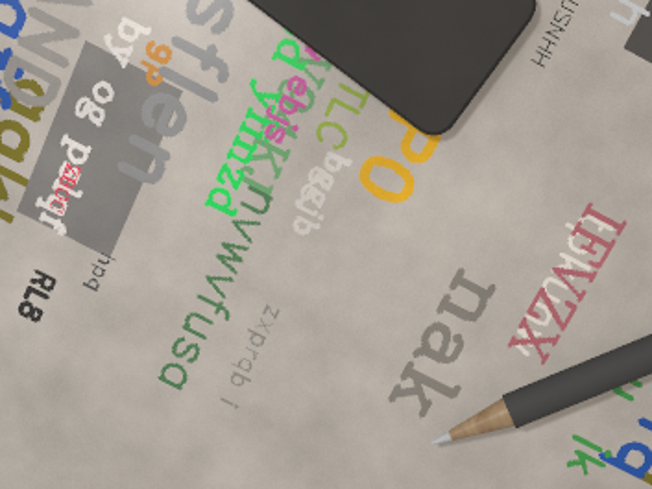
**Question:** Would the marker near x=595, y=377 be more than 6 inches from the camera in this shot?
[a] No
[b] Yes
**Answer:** b

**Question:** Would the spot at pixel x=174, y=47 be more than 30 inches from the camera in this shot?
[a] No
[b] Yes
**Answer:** a

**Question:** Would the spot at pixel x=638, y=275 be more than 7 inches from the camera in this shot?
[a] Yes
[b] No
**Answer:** a

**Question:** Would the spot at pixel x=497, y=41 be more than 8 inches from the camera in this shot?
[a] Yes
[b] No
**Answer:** a

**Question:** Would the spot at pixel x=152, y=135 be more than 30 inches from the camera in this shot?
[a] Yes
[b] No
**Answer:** b

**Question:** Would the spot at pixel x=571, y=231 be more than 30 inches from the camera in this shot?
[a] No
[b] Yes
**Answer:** a

